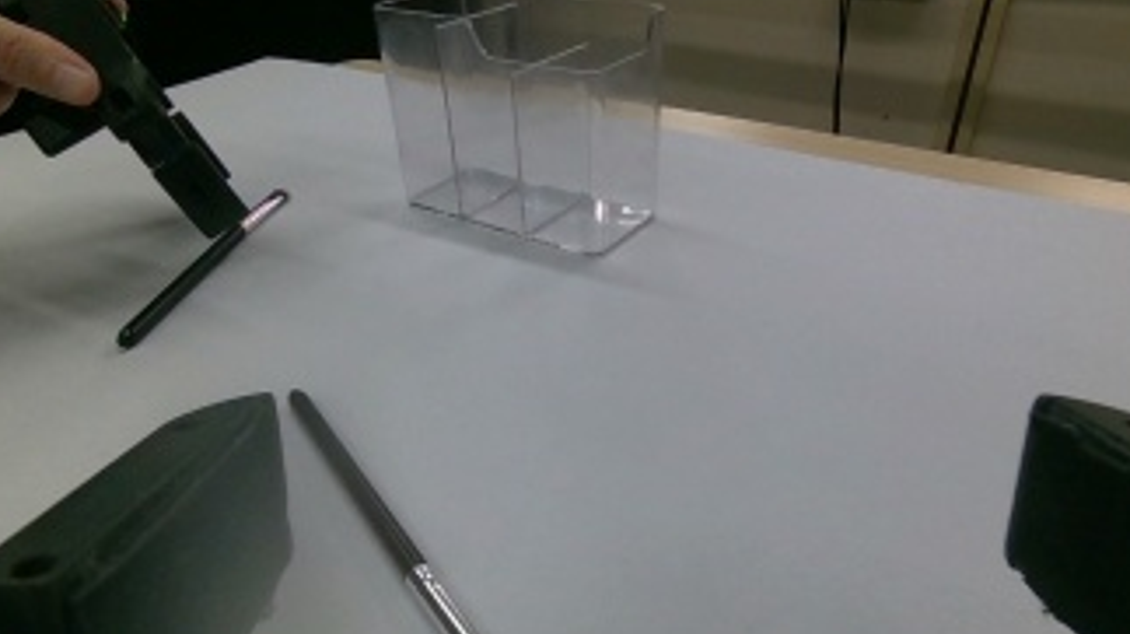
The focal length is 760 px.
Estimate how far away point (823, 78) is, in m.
1.443
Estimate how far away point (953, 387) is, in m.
0.268
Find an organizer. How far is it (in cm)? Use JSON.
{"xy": [533, 110], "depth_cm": 32.8}
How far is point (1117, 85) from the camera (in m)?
1.222
